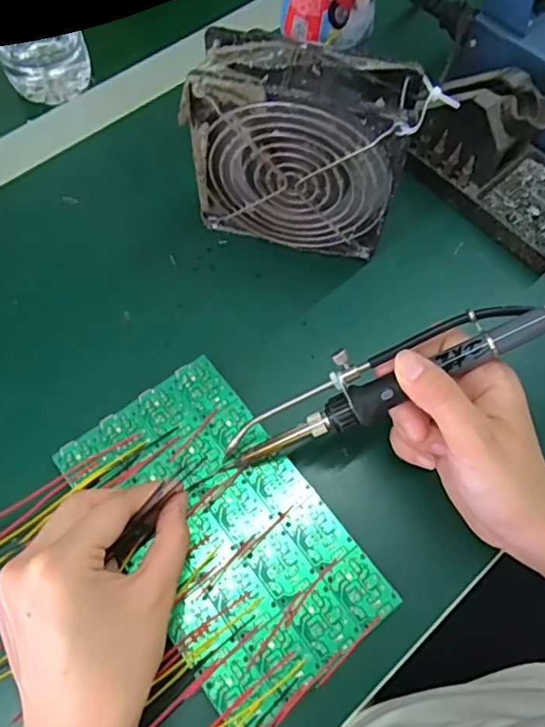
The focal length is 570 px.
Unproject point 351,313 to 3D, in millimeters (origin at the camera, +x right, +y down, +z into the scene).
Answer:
(52, -33, 370)

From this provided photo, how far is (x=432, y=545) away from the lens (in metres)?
0.315

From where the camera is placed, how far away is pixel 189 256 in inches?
15.18

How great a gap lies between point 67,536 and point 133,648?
55 mm

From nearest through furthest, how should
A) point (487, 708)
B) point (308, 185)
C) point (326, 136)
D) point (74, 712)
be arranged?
point (74, 712), point (326, 136), point (308, 185), point (487, 708)

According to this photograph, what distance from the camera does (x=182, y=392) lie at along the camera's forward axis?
331 mm

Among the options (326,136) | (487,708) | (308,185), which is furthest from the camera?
(487,708)

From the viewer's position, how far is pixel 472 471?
0.266 meters

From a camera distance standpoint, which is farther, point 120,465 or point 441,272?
point 441,272

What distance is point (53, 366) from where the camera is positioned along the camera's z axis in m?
0.351

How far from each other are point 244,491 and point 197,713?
0.112 m

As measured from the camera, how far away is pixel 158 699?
266mm

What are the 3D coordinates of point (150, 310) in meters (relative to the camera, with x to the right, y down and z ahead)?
(-0.078, -0.034, 0.366)

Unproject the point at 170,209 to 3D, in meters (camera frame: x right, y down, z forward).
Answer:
(-0.072, -0.109, 0.401)

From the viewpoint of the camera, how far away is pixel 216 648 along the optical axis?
277 millimetres

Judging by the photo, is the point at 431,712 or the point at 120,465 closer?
the point at 120,465

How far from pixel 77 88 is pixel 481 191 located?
323mm

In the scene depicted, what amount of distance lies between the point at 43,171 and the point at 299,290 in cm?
20.9

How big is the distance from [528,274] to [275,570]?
0.852 feet

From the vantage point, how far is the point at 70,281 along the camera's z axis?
0.377 metres

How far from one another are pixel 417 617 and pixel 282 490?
4.00 inches

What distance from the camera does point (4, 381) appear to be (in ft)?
1.135

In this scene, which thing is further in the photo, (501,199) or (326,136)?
(501,199)
